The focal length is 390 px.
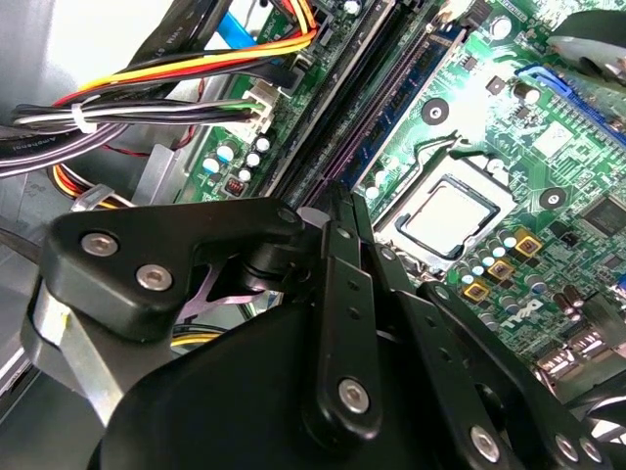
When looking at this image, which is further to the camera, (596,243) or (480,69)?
(596,243)

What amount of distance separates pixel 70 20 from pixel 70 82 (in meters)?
0.029

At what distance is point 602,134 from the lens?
0.170 meters

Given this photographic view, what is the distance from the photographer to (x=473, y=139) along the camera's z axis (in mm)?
174

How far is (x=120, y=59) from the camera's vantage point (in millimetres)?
181

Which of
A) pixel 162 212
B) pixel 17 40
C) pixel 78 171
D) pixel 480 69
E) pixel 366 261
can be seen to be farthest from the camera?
pixel 78 171

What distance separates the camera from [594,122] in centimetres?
16.4

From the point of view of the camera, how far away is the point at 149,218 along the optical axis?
85 millimetres

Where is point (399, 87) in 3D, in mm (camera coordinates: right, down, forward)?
(37, -61, 162)

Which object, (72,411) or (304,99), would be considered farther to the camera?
(72,411)

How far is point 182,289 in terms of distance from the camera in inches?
2.90

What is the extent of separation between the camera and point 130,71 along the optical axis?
0.118 m

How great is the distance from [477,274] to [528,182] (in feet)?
0.175

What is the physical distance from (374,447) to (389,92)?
0.458ft

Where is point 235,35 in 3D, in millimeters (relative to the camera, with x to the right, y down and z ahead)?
(-25, -63, 124)

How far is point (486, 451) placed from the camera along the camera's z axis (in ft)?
0.210

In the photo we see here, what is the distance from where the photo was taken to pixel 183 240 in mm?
85

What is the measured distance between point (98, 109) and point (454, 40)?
12.9 cm

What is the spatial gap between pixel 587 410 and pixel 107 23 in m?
0.292

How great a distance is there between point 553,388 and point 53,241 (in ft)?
0.903

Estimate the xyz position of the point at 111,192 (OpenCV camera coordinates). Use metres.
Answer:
(-0.097, -0.019, 0.187)

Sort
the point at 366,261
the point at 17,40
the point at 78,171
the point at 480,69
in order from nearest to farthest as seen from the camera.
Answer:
the point at 366,261 < the point at 480,69 < the point at 17,40 < the point at 78,171

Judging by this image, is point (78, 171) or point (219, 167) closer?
point (219, 167)
